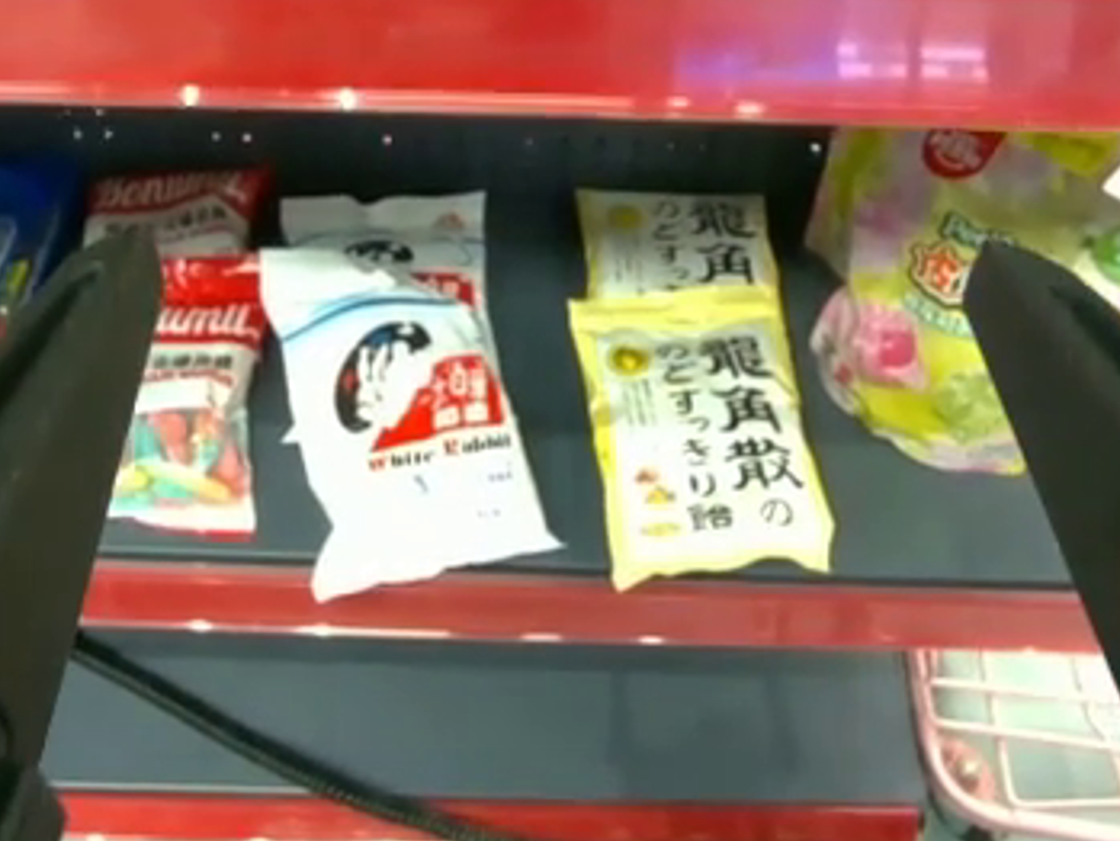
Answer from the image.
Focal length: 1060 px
- Tell me how wide the yellow-green pack at (x=720, y=505) is. (Unit: centimeters)
= 10.2
- Find the distance between the yellow-green pack at (x=720, y=505) and the camera. (Unit: centimeters)
= 50.1
